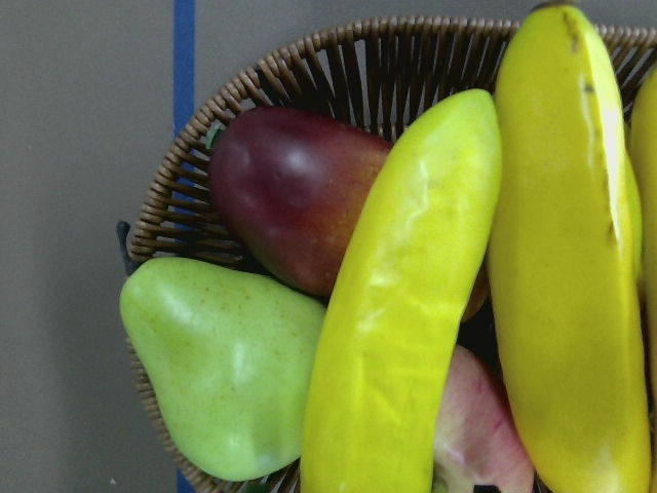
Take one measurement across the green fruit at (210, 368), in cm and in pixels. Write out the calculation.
Physical size ≈ 6.9 cm
Edge pixels: (194, 463), (228, 269)
Size in the image = √((228 − 194)² + (463 − 269)²) = 197 px
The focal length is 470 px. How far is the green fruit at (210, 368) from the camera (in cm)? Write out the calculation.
Depth = focal length × physical size ÷ size in the image = 470 × 6.9 ÷ 197 = 16.5 cm
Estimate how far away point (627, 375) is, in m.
0.135
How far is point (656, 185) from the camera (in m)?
0.141
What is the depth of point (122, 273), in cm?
23.7
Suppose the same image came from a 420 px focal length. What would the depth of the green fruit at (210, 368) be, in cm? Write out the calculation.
Depth = focal length × physical size ÷ size in the image = 420 × 6.9 ÷ 197 = 14.7 cm
